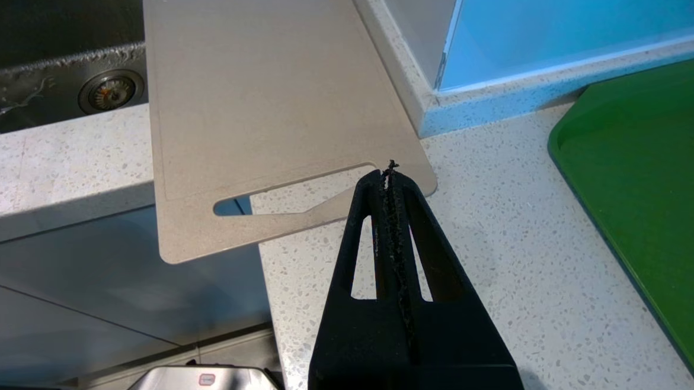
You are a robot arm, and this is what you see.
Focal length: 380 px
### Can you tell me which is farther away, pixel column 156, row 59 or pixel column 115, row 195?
Pixel column 156, row 59.

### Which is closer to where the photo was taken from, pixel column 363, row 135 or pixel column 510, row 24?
Pixel column 510, row 24.

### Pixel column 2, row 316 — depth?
54.4 cm.

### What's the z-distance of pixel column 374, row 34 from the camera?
41.2 cm.

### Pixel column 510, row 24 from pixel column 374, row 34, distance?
16.1 cm.

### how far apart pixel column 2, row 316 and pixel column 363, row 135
58.6 cm.

